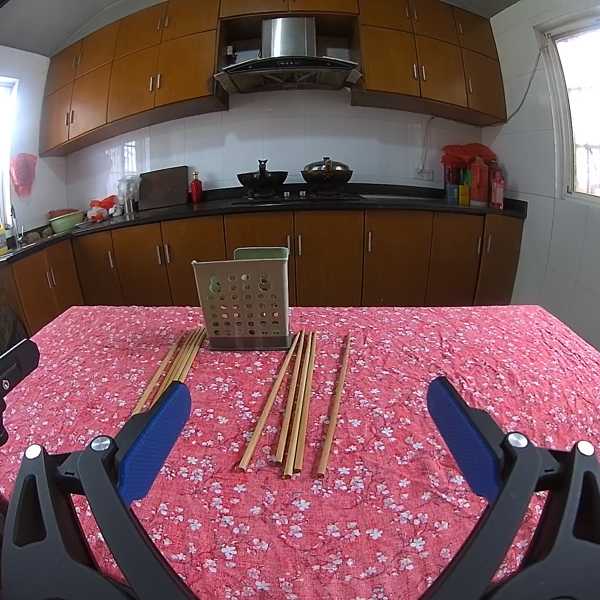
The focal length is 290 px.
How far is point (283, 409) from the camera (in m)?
0.31
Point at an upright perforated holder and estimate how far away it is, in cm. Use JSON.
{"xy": [243, 303], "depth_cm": 39.0}
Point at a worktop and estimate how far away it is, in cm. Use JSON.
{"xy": [495, 369], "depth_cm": 35.0}
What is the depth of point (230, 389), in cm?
33.6
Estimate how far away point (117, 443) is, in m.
0.06
